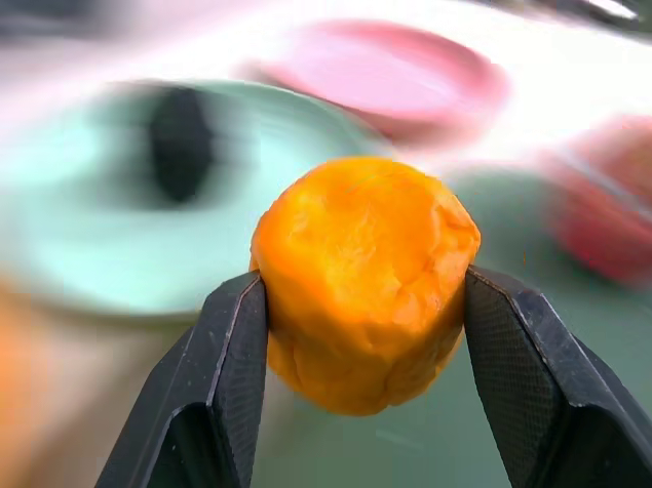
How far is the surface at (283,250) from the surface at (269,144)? Roughly 18.5 cm.
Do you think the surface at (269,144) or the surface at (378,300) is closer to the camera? The surface at (378,300) is in front.
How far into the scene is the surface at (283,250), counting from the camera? I'd say 9.3 cm.
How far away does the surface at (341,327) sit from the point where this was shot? Around 8.4 cm.
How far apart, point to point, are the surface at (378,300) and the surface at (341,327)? Looks like 1.0 cm.
